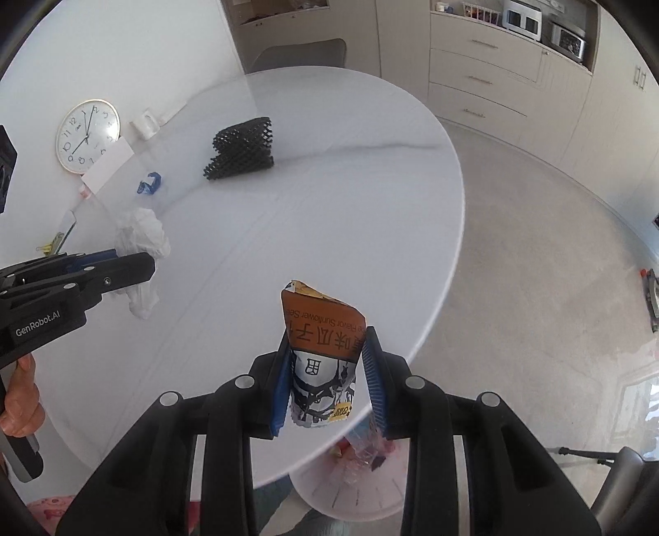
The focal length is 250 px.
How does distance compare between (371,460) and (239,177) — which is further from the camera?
(371,460)

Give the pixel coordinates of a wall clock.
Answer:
(87, 136)

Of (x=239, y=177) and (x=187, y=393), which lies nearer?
(x=187, y=393)

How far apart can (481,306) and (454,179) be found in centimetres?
83.9

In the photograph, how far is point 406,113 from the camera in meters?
0.421

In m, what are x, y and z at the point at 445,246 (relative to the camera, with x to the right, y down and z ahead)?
(0.133, -0.030, 0.266)

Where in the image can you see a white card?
(109,167)

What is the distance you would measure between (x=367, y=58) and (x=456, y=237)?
2.043 m

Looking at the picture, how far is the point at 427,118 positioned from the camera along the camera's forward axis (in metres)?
0.405

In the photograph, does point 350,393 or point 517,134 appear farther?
point 517,134

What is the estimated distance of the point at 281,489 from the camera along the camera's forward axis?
445mm

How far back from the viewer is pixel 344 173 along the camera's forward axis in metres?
0.344

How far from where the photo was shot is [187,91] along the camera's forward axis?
704 mm

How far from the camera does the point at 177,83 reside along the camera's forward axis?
25.44 inches

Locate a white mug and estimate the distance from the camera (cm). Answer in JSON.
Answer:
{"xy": [144, 124], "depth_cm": 55.6}

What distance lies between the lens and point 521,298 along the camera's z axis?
92.7 centimetres

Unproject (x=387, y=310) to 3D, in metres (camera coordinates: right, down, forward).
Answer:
(0.058, 0.037, 0.242)

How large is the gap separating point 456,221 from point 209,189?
37.6 centimetres

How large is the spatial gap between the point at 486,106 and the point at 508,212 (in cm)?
89.5

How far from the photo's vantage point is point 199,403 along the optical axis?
67mm
